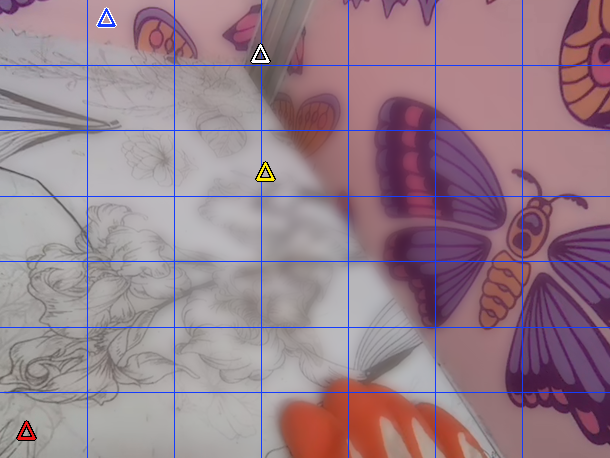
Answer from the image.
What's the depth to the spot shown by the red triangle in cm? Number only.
19.3
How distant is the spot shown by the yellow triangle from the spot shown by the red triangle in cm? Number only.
27.8
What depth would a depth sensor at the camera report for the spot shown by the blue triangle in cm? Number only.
49.6
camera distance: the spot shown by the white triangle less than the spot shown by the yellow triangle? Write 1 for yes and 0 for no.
0
